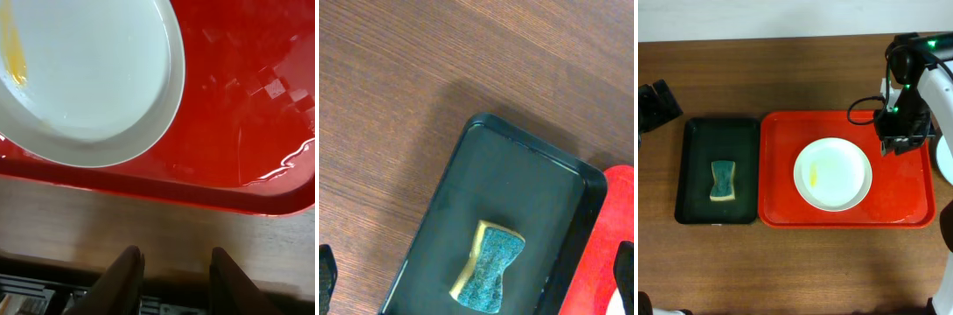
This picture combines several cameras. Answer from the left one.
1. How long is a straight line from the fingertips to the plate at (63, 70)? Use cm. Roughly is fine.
19 cm.
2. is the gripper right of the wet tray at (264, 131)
Nope.
